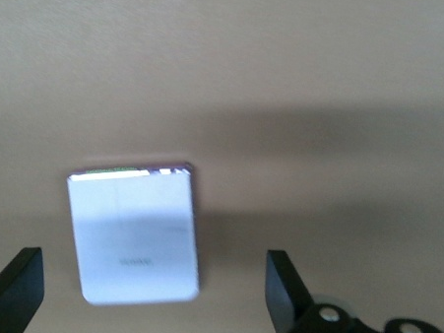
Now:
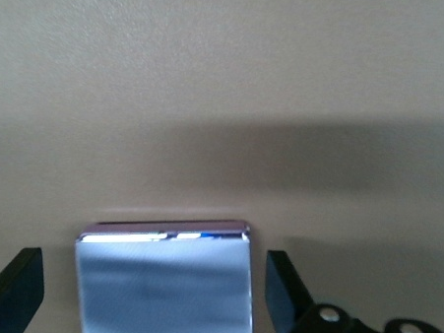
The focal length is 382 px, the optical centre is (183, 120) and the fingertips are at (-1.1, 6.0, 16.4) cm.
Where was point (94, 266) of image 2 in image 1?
[82, 200]
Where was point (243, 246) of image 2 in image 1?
[185, 178]
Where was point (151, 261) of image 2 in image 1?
[124, 195]
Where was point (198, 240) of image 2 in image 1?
[154, 176]
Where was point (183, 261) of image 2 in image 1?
[145, 191]
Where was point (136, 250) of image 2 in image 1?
[113, 186]
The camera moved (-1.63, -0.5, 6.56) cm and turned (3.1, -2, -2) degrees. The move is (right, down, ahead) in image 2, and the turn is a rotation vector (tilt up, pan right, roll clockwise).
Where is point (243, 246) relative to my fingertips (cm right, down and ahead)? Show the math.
Same point in image 1: (185, 178)
Lens distortion: small
Corrected for the turn = (185, 178) rotated by (-3.1, 2, 2) degrees = (196, 200)
Shift in x = 196 - 243 = -47 px
Pixels from centre = 196 - 183 = 13 px
Depth = (focal length * move right - pixels from centre * move ahead) / shift = (382 * (-1.63) - 13 * 6.56) / (-47) = (-622.66 - 85.28) / (-47) = -707.94 / (-47) = 15.1 cm
Right of the camera = (x - centre x) * depth / focal length = (243 - 183) * 15.1 / 382 = 2.4 cm
Down from the camera = (y - centre y) * depth / focal length = (246 - 120) * 15.1 / 382 = 5.0 cm
Offset = (right, down, depth) - fingertips = (2.4, 5.0, 15.1) - (-1.1, 6.0, 16.4) = (3.5, -1.0, -1.3) cm
Would the fingertips close on that exact spot? maybe
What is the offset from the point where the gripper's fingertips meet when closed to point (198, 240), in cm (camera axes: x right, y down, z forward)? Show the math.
Same point in image 1: (154, 176)
Lens distortion: small
Corrected for the turn = (154, 176) rotated by (-3.1, 2, 2) degrees = (165, 196)
Shift in y = 196 - 240 = -44 px
Pixels from centre = 196 - 120 = 76 px
Depth = (focal length * move down - pixels from centre * move ahead) / shift = (382 * (-0.5) - 76 * 6.56) / (-44) = (-191 - 498.56) / (-44) = -689.56 / (-44) = 15.7 cm
Right of the camera = (x - centre x) * depth / focal length = (198 - 183) * 15.7 / 382 = 0.6 cm
Down from the camera = (y - centre y) * depth / focal length = (240 - 120) * 15.7 / 382 = 4.9 cm
Offset = (right, down, depth) - fingertips = (0.6, 4.9, 15.7) - (-1.1, 6.0, 16.4) = (1.7, -1.1, -0.7) cm
Would the fingertips close on that exact spot? maybe
